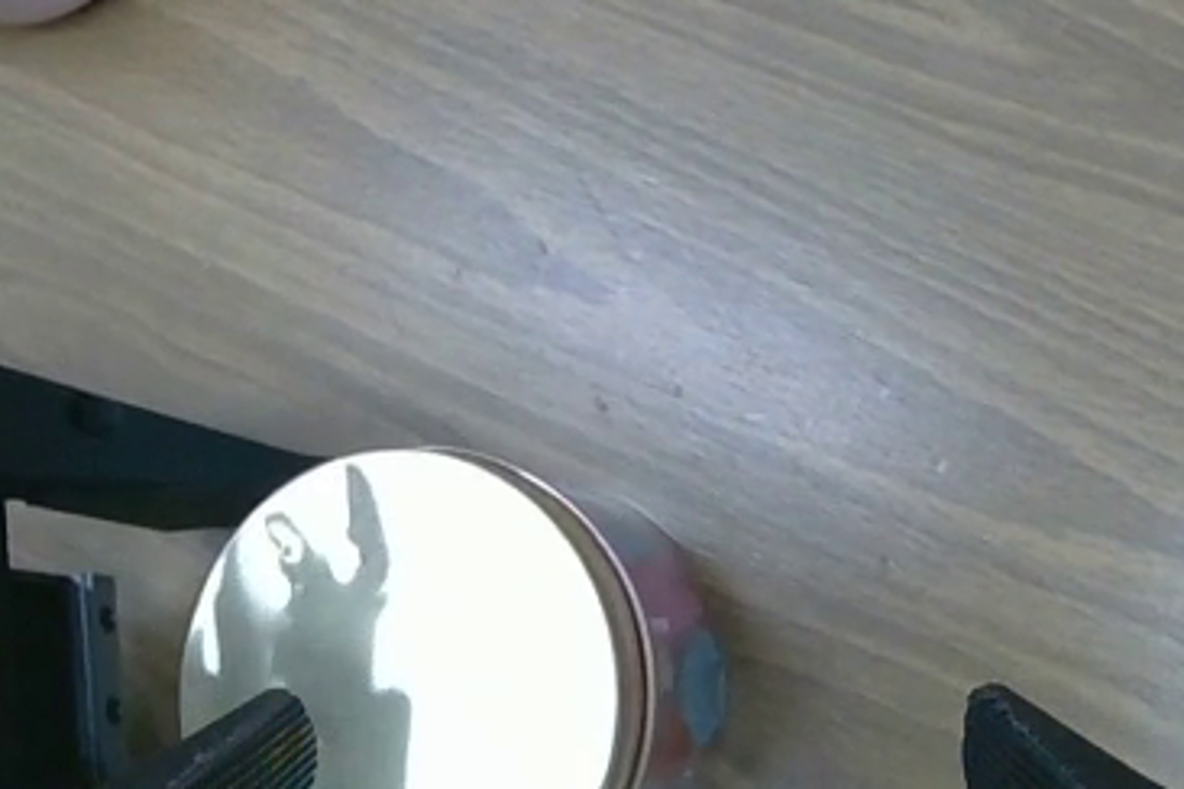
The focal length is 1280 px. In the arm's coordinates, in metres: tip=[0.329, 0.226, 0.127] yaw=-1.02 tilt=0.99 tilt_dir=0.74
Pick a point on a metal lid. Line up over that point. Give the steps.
Metal lid: pixel (454, 638)
Where the gripper would land: (808, 690)
Error right in the picture ≈ -0.044 m
Error up in the picture ≈ 0.011 m
Picture right, in the arm's axes = (cos(yaw), sin(yaw)) = (cos(-1.02), sin(-1.02)) = (0.523, -0.852)
Picture up, in the arm's axes = (-sin(yaw), cos(yaw)) = (0.852, 0.523)
Move = error right * picture right + error up * picture up = -0.044 * (0.523, -0.852) + 0.011 * (0.852, 0.523) = (-0.014, 0.043) m
New position = tip + move = (0.329, 0.226) + (-0.014, 0.043) = (0.315, 0.269) m
Length of the move = sqrt((-0.014)^2 + 0.043^2) = 0.045 m
Lined up to begin with (within 0.02 m)? 0.045 >= 0.02, so no
